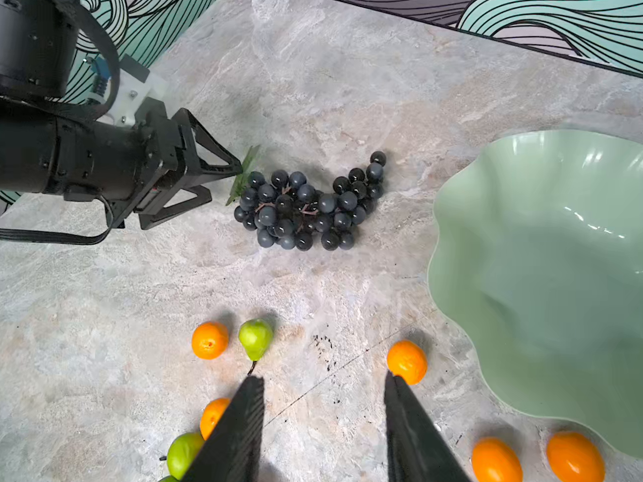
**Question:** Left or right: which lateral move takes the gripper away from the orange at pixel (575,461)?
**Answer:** Left

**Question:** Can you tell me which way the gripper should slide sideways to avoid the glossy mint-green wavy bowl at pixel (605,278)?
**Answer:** Left

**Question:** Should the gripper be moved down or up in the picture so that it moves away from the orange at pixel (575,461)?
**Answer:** Up

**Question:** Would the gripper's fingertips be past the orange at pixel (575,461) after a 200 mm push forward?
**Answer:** Yes

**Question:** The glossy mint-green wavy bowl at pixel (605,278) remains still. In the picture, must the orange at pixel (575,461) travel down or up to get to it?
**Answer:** Up

